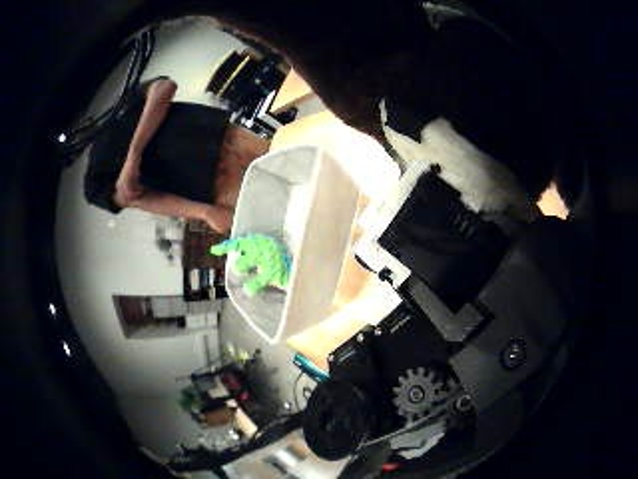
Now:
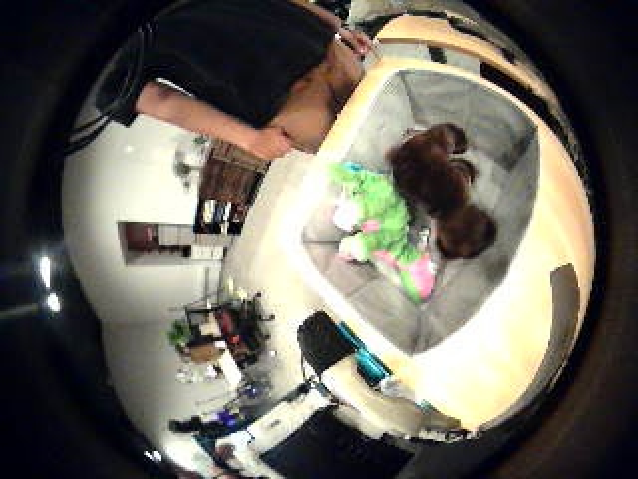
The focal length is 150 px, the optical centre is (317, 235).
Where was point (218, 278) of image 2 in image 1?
[217, 344]
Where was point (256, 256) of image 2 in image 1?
[246, 314]
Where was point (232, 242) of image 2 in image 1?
[223, 306]
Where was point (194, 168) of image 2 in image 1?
[174, 242]
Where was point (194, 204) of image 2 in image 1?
[180, 275]
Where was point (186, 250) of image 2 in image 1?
[180, 320]
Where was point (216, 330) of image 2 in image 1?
[224, 391]
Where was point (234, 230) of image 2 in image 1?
[221, 294]
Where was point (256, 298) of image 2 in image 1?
[256, 355]
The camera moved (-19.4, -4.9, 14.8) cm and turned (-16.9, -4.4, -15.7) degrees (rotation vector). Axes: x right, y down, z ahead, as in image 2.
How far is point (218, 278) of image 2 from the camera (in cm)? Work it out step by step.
Same point in image 1: (217, 344)
Lens distortion: too large to triangulate
Depth by eye ≈ 312.2 cm
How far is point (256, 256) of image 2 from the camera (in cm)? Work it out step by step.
Same point in image 1: (246, 314)
Lens distortion: too large to triangulate
Depth by eye ≈ 211.9 cm
